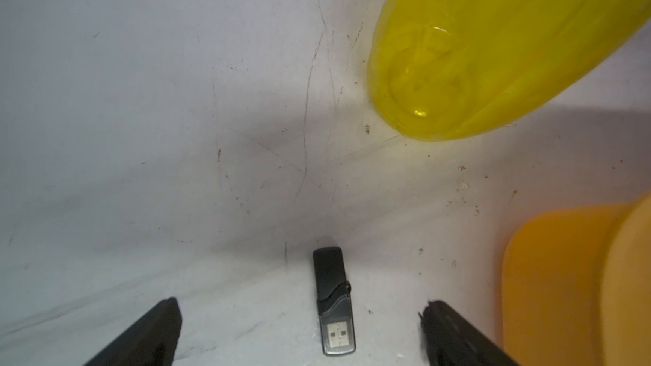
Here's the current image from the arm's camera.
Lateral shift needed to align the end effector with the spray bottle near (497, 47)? Right: 6.8 centimetres.
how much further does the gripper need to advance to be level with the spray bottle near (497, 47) 3.7 centimetres.
